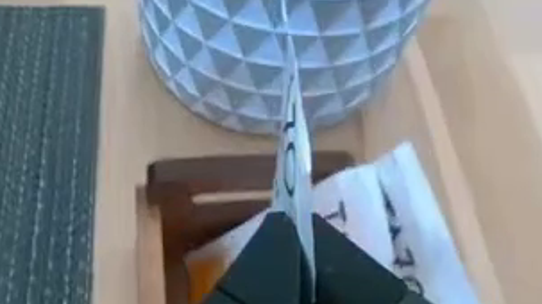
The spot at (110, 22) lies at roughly 11.6 in from the camera.
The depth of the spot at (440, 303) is 6.3 in.
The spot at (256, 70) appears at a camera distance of 9.0 in.
